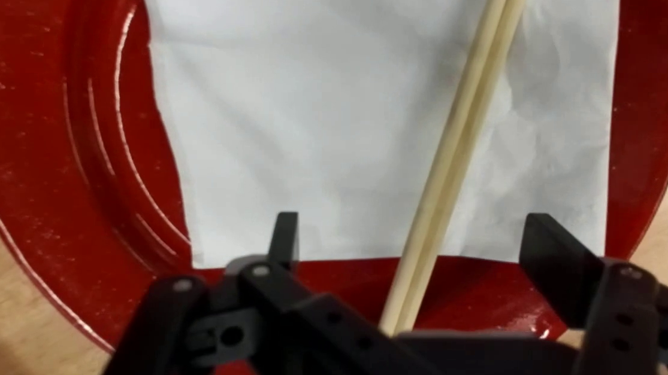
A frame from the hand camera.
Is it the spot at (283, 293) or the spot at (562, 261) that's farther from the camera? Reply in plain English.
The spot at (562, 261), it's more distant.
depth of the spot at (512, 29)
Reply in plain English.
149 millimeters or so.
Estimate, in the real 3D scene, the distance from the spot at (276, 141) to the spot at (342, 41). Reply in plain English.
It comes to 46 millimeters.
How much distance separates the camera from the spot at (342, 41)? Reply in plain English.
Roughly 165 millimeters.
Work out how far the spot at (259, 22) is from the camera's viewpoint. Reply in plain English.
163 millimeters from the camera.
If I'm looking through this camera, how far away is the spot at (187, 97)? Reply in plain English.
About 170 millimeters from the camera.
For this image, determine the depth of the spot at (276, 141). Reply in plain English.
Depth: 176 millimeters.
